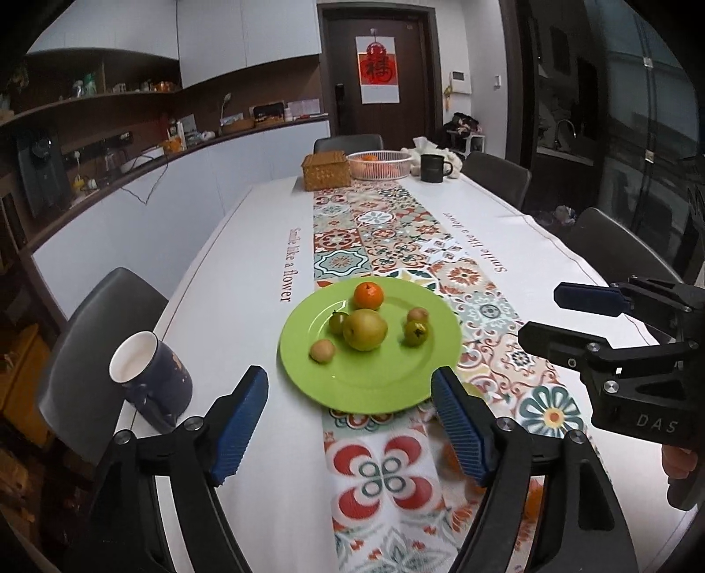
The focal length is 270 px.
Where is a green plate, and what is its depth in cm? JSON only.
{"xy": [385, 378], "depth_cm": 28.7}
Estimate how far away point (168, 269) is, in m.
1.102
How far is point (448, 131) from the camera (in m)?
1.826
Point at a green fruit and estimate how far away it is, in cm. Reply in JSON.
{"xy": [414, 331], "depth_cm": 30.6}
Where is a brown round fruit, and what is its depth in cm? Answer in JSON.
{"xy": [321, 351], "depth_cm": 29.9}
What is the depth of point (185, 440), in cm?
6.7
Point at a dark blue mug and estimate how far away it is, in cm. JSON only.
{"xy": [153, 374], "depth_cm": 22.2}
